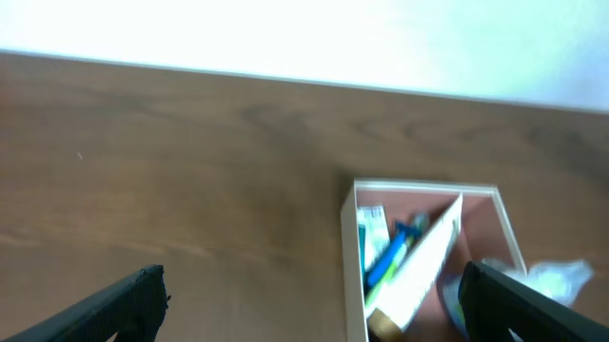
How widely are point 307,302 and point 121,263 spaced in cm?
24.4

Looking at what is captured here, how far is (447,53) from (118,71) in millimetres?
598

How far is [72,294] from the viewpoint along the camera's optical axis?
0.370m

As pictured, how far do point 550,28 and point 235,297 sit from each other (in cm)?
63.0

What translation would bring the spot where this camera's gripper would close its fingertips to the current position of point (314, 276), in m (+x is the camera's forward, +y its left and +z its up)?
(0.312, -0.011, -0.105)

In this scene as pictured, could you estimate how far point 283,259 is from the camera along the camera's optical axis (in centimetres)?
41.5

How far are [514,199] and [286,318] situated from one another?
1.327ft

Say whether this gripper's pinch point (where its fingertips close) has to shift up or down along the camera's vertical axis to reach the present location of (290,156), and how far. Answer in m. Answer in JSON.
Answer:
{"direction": "up", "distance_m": 0.059}

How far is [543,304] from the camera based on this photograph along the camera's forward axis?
0.214 feet

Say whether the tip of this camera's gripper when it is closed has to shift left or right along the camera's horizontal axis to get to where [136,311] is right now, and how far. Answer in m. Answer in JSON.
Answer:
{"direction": "left", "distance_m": 0.044}

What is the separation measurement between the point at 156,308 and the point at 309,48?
20.56 inches

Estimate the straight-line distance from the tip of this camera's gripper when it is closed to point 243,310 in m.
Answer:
0.324

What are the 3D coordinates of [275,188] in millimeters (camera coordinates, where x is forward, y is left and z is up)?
(470, 47, -26)

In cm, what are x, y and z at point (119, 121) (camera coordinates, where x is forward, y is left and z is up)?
(51.0, 31.1, 8.4)

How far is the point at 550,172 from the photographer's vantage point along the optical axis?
0.535 metres

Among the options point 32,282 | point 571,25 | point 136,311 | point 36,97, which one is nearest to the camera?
point 136,311

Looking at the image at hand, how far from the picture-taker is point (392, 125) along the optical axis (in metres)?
0.558

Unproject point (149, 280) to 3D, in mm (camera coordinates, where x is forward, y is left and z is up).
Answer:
(87, 44, -31)

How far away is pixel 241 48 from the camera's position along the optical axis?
0.547 meters

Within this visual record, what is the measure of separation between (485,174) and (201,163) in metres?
0.470

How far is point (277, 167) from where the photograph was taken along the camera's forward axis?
1.608 ft

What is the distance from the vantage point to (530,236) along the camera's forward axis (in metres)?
0.466

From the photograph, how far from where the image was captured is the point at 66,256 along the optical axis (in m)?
0.392

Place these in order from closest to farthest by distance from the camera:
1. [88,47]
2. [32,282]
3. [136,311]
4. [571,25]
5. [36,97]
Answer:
[136,311], [32,282], [571,25], [36,97], [88,47]

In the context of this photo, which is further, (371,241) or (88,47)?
(88,47)

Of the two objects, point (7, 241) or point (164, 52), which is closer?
point (7, 241)

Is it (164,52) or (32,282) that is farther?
(164,52)
